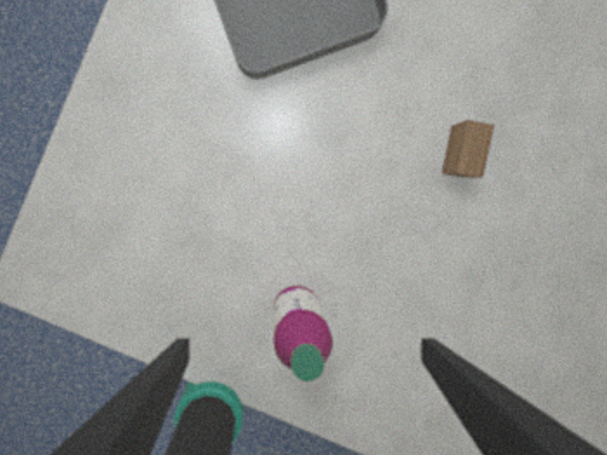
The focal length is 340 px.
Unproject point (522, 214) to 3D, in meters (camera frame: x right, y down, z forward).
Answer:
(0.294, -0.020, 0.483)

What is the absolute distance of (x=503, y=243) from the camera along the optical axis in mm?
486

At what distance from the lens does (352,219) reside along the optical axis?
1.518ft

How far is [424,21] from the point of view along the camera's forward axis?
44.1 cm

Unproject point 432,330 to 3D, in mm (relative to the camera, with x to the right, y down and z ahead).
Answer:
(176, 139, 491)

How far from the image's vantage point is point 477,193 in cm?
47.4

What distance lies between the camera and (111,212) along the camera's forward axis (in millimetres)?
432

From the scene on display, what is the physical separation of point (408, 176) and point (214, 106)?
0.882ft

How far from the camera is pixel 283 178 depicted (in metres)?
0.448

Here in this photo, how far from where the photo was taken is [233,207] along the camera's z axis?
44.6 centimetres

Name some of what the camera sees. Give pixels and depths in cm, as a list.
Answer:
- block [467,150]: 42.5 cm
- bottle [300,332]: 34.5 cm

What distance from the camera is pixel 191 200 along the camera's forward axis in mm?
440
